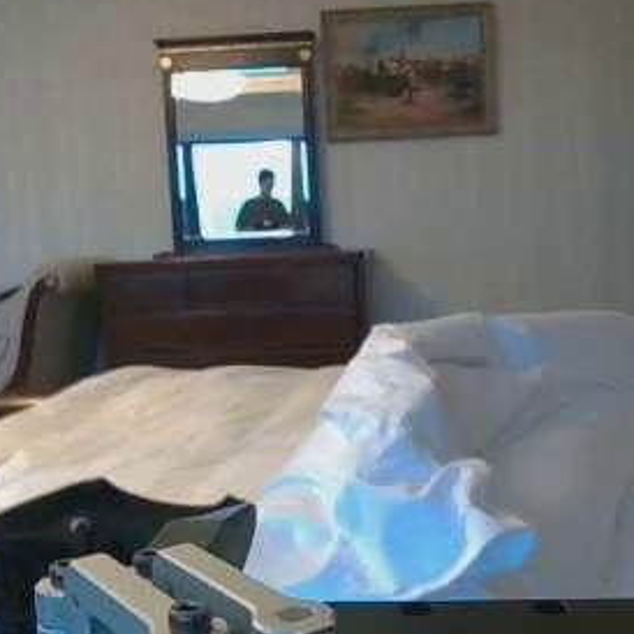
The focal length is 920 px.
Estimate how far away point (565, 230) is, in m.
4.300
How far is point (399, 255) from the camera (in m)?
4.325
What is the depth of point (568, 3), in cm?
420.0
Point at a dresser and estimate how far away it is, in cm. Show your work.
Position in the image: (285, 306)
Opposite edges: (102, 307), (366, 307)
Apparent size = 366 - 102 = 264 px
True size ≈ 112.5 cm
Depth = focal length · true size / apparent size = 920 · 112.5 / 264 = 392.0 cm
